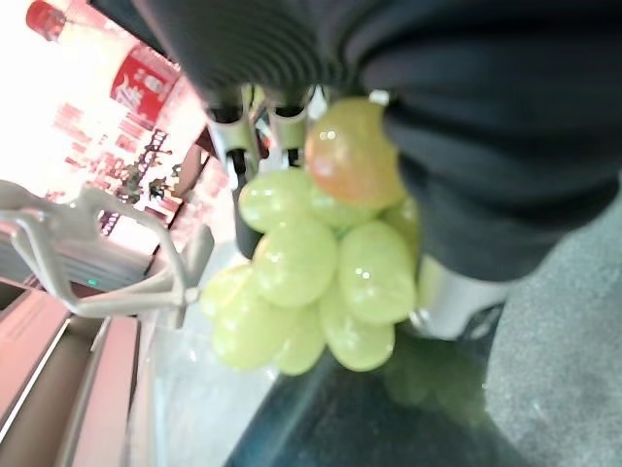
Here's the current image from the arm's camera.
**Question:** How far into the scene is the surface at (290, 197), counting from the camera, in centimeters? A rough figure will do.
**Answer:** 11 cm

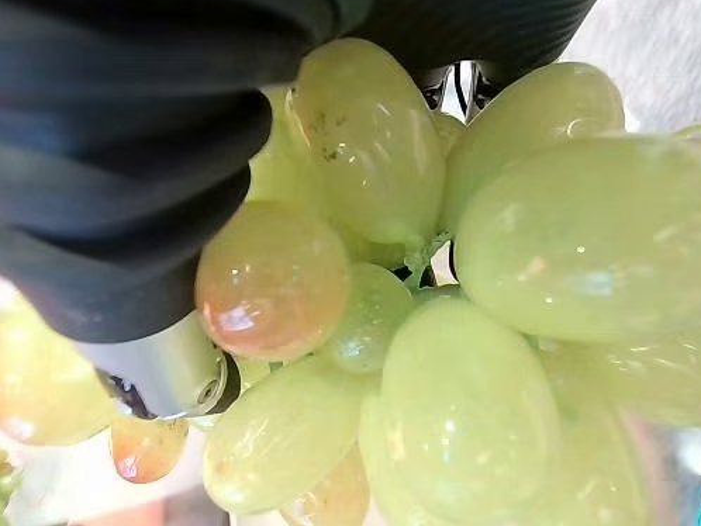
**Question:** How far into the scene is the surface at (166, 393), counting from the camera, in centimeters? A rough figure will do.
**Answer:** 7 cm

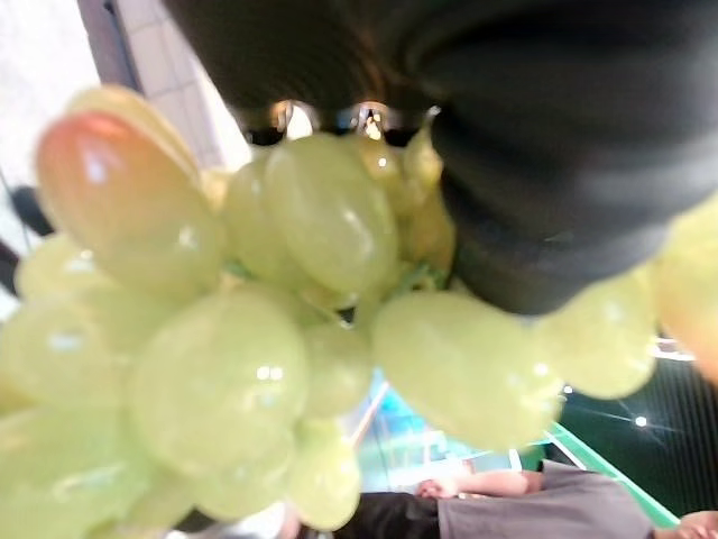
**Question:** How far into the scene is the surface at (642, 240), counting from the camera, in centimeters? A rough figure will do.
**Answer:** 6 cm

